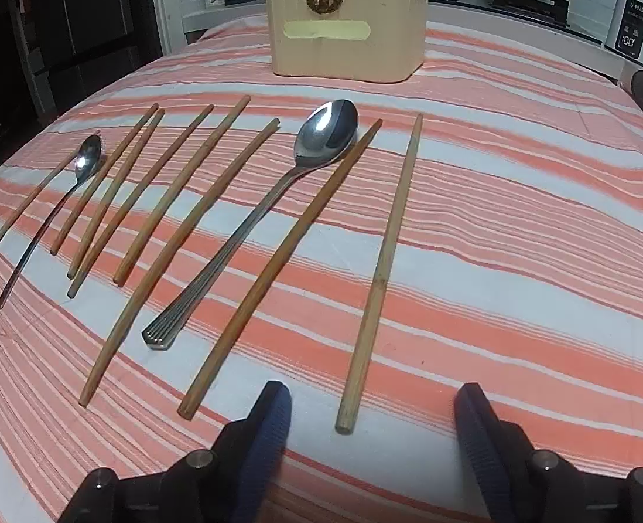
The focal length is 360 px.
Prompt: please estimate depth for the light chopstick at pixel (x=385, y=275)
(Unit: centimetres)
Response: The depth is 15.7 centimetres.

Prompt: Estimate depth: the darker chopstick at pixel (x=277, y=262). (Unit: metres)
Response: Maybe 0.166 metres.

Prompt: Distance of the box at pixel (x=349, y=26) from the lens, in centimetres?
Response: 30.3 centimetres.

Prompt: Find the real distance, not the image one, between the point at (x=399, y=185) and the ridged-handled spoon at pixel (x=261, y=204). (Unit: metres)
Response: ~0.079 metres

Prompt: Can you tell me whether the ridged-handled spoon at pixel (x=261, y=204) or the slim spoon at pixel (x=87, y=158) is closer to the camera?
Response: The ridged-handled spoon is closer.

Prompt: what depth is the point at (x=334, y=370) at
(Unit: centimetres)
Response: Looks like 12.8 centimetres.

